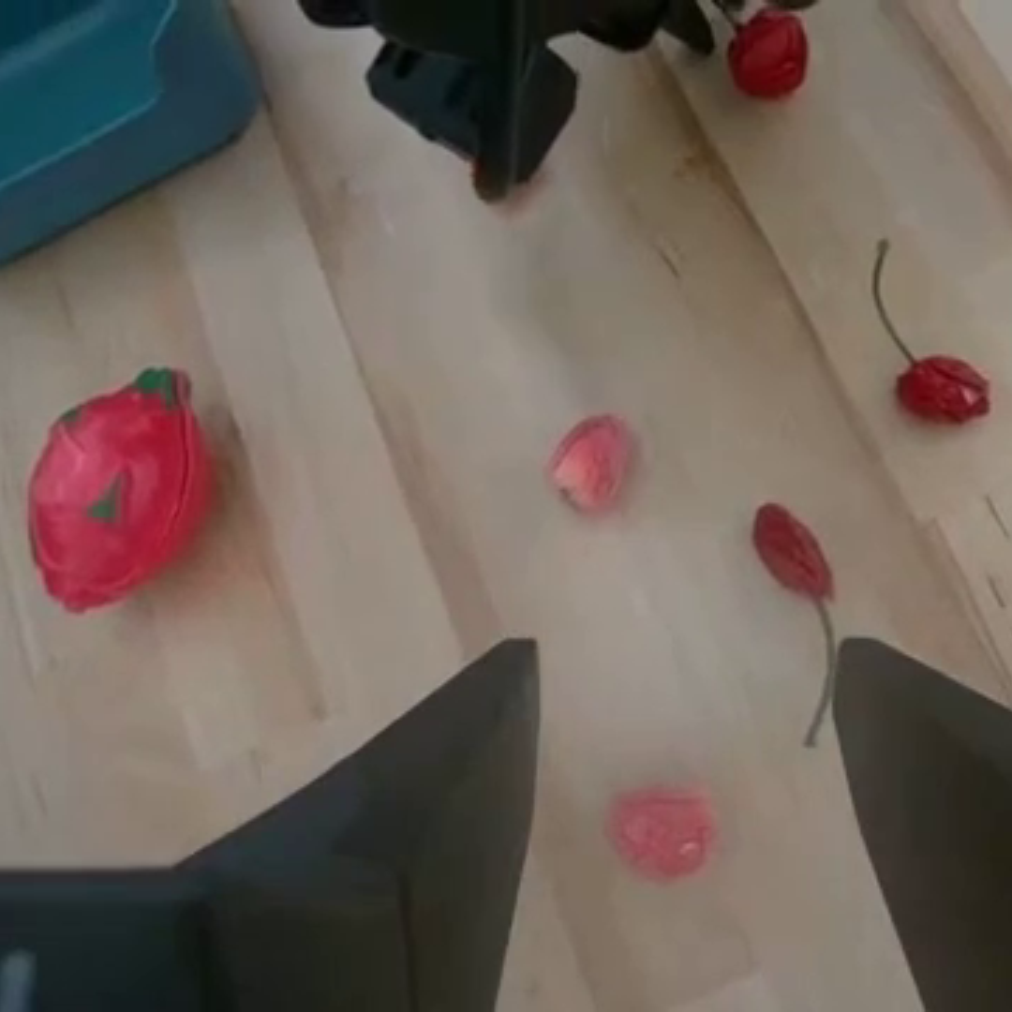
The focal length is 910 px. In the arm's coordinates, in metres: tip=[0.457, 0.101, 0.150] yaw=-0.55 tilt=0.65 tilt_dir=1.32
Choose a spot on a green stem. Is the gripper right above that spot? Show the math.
Green stem: pixel (811, 735)
Going straight down, the gripper lands at: (774, 716)
Gap right in the picture ~ 0.010 m
Gap up in the picture ~ -0.005 m
Picture right, in the arm's axes = (cos(yaw), sin(yaw)) = (cos(-0.55), sin(-0.55)) = (0.853, -0.523)
Picture up, in the arm's axes = (-sin(yaw), cos(yaw)) = (0.523, 0.853)
Move = gap right * picture right + gap up * picture up = 0.010 * (0.853, -0.523) + (-0.005) * (0.523, 0.853) = (0.006, -0.009) m
Target = tip + move = (0.457, 0.101) + (0.006, -0.009) = (0.463, 0.092) m
Distance to move = sqrt(0.006**2 + (-0.009)**2) = 0.011 m
Lined up (within 0.02 m)? 0.011 < 0.02, so yes
